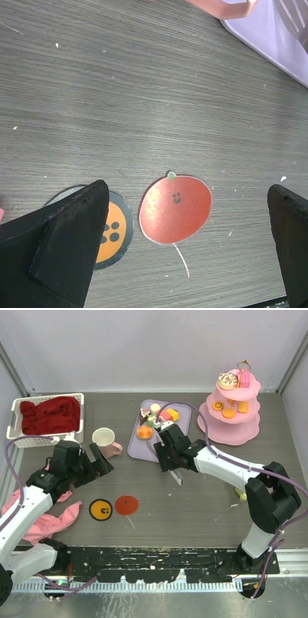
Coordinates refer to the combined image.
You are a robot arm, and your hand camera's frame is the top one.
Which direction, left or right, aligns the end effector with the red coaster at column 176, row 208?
Left

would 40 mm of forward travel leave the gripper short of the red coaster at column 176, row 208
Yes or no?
Yes

